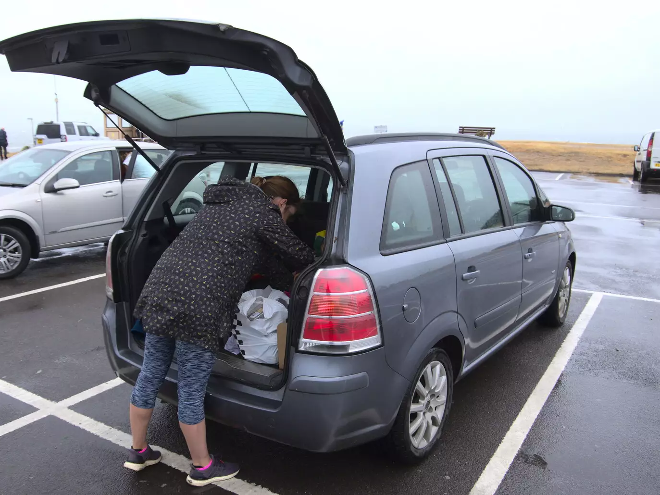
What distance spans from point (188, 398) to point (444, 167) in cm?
196

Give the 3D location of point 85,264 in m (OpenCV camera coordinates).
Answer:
(-3.26, 0.23, 7.41)

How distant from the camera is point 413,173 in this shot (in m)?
3.10

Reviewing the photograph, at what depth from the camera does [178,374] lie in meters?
2.83

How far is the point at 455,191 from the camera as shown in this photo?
348cm

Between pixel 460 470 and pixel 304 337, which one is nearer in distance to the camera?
pixel 304 337

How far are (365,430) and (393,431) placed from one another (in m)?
0.31

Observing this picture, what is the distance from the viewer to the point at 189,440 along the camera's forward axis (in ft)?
9.12

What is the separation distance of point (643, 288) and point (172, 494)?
641 centimetres

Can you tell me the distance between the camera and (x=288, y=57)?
2.15 m

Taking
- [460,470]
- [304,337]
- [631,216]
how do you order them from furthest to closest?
[631,216] → [460,470] → [304,337]

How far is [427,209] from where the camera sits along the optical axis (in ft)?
10.3

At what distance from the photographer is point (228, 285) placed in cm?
264

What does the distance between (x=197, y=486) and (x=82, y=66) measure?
2125mm

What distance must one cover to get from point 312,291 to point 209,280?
18.9 inches

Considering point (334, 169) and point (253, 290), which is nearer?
point (334, 169)

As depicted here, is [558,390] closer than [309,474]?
No

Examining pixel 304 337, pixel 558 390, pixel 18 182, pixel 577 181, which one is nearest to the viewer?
pixel 304 337

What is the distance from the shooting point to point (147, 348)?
278 cm

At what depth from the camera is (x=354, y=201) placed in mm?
2688

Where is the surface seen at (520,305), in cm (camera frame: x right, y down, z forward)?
(139, 42, 413)

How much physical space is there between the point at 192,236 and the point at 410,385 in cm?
130

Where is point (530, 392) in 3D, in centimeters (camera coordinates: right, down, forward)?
(143, 104, 406)
